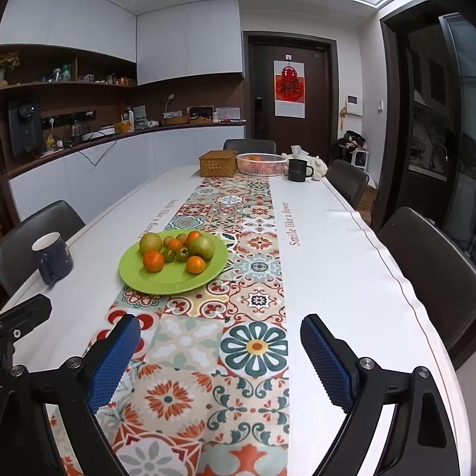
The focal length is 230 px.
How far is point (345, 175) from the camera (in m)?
0.827
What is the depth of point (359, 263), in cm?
42.2
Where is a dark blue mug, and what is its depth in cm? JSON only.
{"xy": [53, 256], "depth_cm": 37.7}
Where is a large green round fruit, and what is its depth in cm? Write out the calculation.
Location: (201, 246)
Opposite edges: (191, 243), (214, 251)
Apparent size = sqrt((214 - 191)^2 + (251 - 243)^2) = 24 px
Physical size ≈ 4.7 cm
Distance = focal length * physical size / apparent size = 230 * 4.7 / 24 = 45.0 cm
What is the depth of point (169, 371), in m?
0.251
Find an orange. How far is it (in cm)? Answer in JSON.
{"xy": [153, 260], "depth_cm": 40.0}
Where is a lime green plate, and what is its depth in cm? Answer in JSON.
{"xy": [173, 280], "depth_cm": 39.6}
